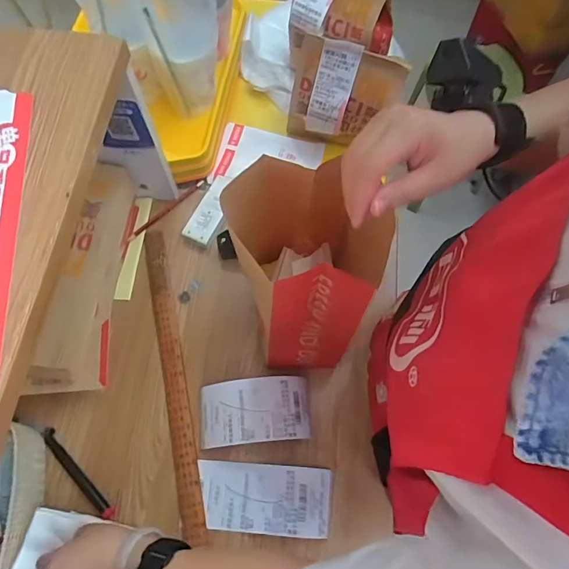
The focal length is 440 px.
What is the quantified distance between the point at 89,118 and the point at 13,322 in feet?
0.682

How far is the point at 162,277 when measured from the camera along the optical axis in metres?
0.669

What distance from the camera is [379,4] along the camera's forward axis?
639 mm

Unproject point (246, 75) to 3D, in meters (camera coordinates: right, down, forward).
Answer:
(-0.067, -0.369, 0.777)

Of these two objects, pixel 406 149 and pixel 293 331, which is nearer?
pixel 406 149

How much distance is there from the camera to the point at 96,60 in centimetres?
44.9

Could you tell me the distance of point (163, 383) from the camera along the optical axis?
61.0 centimetres

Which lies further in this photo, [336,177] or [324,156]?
[324,156]

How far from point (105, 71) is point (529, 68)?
44.71 inches

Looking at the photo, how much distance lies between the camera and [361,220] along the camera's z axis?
0.305 metres

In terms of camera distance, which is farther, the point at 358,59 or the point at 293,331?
the point at 358,59

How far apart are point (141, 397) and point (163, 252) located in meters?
0.217

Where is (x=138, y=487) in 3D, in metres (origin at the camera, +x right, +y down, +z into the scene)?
(-0.188, 0.262, 0.567)

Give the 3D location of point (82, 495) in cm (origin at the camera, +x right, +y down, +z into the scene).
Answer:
(-25.6, 26.7, 55.7)

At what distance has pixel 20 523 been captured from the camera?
49.6cm

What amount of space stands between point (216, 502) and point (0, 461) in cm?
26.6

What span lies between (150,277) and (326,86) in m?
0.381

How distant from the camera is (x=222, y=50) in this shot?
2.387 ft

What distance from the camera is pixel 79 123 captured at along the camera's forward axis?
16.57 inches

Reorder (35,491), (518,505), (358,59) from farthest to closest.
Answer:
(358,59) → (35,491) → (518,505)

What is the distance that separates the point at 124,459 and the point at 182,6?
60.6cm

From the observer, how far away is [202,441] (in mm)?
564

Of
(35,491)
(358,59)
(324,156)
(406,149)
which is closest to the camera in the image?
(406,149)
